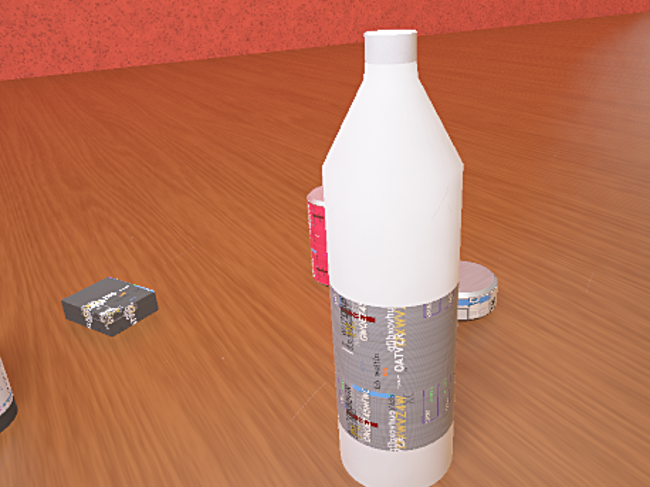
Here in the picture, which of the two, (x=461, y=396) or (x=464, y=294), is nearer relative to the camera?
(x=461, y=396)

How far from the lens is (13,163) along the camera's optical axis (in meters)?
1.324

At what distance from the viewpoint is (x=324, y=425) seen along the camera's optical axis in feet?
1.632

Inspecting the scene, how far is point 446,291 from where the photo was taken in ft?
1.220

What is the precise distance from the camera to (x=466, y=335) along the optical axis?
604 millimetres

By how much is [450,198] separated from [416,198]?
2.6 centimetres

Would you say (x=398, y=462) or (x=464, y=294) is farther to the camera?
(x=464, y=294)

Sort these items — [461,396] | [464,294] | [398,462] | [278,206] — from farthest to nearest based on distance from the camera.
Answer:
[278,206], [464,294], [461,396], [398,462]

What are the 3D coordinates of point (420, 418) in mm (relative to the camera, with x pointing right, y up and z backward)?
(66, -119, -400)

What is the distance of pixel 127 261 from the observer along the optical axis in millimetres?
822

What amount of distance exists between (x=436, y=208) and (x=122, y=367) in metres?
0.392

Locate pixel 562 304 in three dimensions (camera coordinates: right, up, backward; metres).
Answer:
(0.265, -0.068, -0.647)

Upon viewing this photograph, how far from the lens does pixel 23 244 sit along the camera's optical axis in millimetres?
899

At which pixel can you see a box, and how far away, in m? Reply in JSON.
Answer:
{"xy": [109, 305], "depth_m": 0.658}

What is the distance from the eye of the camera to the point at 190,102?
188.4cm

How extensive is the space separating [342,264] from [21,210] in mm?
854

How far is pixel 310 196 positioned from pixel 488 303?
0.773 feet

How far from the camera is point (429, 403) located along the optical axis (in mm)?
398

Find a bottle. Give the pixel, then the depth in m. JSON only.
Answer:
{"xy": [393, 273], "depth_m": 0.353}
